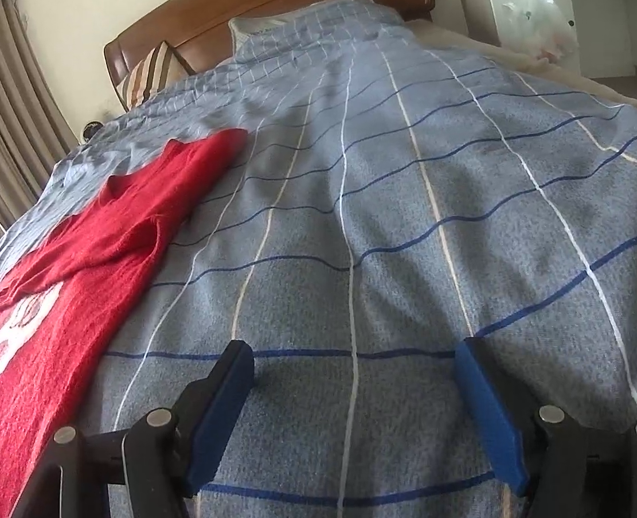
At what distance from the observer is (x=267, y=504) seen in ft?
0.271

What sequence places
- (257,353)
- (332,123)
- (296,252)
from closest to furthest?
(257,353)
(296,252)
(332,123)

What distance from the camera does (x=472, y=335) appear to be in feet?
0.345

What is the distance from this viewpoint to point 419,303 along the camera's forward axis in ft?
0.407

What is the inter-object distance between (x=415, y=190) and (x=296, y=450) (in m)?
0.128

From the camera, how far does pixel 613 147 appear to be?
0.119m

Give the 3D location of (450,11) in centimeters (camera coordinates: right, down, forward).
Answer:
(66.5, -130.9, 142.6)

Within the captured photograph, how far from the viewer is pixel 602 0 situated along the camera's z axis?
1.116 metres

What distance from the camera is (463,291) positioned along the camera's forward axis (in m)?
0.118

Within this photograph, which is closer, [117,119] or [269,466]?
[269,466]

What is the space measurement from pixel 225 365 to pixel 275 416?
0.023 meters

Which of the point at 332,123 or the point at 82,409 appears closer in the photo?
the point at 82,409

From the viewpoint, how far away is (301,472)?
0.088 meters

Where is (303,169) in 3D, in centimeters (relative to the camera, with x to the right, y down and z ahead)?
(-1.2, -6.6, 25.7)

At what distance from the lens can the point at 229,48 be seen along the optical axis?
60.34 inches

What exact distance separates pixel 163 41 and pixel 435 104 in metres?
1.965

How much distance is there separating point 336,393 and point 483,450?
1.91 inches

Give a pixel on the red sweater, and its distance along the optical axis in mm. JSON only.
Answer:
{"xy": [61, 296], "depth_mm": 235}
